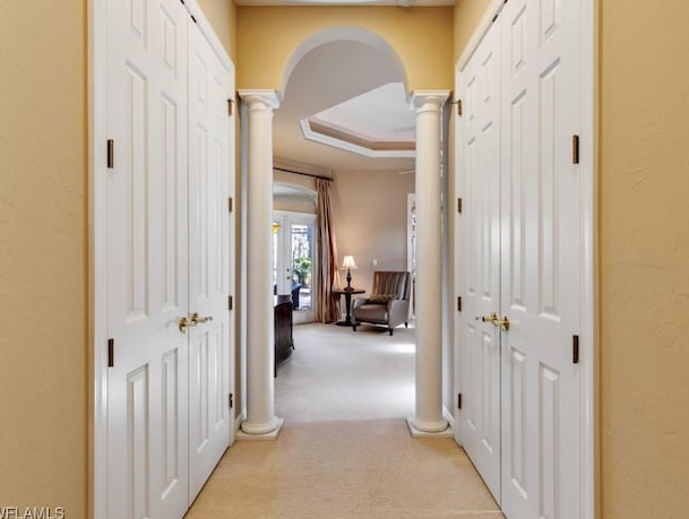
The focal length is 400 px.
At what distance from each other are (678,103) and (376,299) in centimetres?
602

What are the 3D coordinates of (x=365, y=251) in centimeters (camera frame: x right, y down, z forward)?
(43, -16, 790)

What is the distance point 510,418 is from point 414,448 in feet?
3.06

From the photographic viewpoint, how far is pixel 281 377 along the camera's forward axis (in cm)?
410

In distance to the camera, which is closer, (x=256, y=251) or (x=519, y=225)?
(x=519, y=225)

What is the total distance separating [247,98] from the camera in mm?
2710

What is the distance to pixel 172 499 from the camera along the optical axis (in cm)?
172

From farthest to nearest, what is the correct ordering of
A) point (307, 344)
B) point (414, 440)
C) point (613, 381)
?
point (307, 344) > point (414, 440) > point (613, 381)

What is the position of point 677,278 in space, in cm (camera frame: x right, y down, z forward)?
(75, 4, 90)

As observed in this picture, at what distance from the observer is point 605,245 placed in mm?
1153

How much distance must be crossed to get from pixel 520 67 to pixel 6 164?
1819 mm

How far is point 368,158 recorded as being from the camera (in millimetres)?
7216

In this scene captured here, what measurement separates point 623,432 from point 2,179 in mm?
1667

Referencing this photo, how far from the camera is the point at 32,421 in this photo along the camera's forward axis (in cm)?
97

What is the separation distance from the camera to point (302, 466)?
2.32 metres

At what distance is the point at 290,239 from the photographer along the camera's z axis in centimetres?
752

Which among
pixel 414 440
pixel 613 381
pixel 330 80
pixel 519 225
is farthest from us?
pixel 330 80

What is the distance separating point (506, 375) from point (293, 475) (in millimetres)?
1283

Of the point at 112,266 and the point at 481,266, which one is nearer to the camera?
the point at 112,266

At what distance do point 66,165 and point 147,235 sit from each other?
46cm

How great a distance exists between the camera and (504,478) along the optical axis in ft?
6.17

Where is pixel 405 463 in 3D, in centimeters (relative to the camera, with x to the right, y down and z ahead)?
(36, 121, 237)

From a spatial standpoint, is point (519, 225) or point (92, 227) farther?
point (519, 225)
